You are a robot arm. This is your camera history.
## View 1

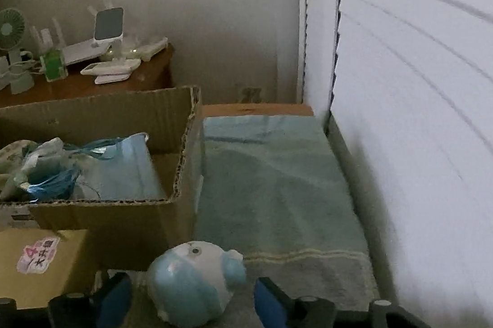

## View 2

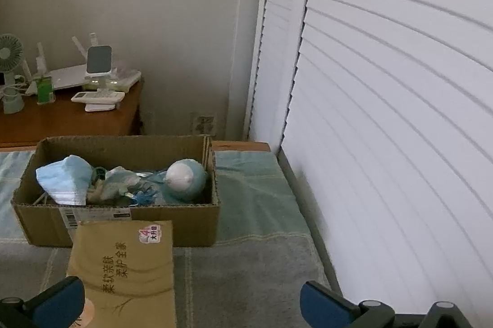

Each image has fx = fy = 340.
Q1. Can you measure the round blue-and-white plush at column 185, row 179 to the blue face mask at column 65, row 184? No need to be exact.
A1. 5 in.

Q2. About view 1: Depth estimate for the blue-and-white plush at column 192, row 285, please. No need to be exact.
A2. 6 in.

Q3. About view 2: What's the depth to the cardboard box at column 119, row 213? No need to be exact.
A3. 13 in.

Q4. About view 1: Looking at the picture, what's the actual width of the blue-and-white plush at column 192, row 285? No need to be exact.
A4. 2 in.

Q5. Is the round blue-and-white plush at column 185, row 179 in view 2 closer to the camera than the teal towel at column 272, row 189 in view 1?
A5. No.

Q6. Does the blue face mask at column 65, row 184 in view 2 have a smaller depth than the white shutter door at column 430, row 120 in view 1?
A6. No.

